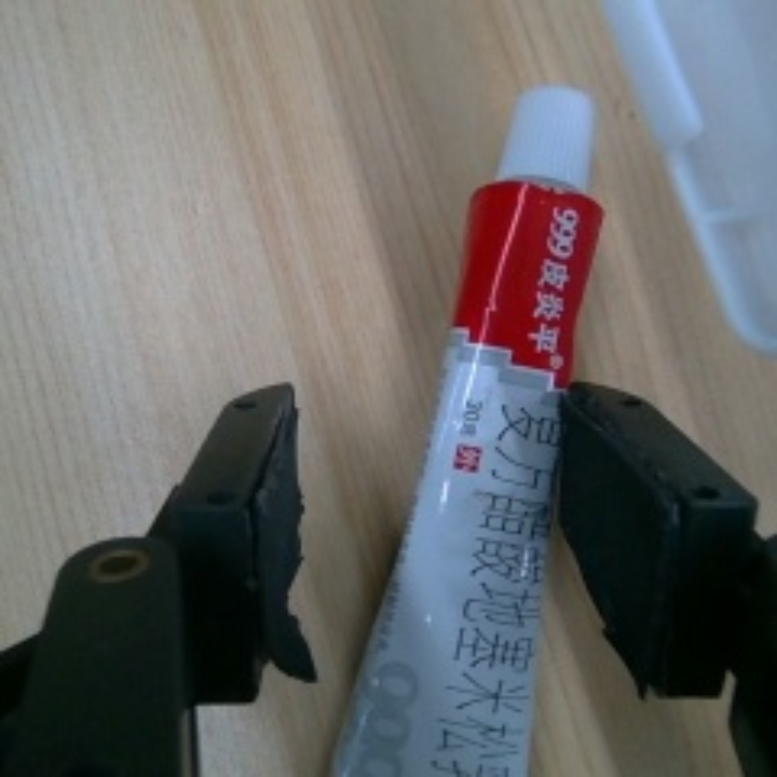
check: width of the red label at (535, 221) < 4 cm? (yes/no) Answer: Yes
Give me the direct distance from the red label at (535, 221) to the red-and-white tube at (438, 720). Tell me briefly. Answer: Straight line: 7.4 cm.
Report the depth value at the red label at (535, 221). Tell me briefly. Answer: Approximately 10.4 cm.
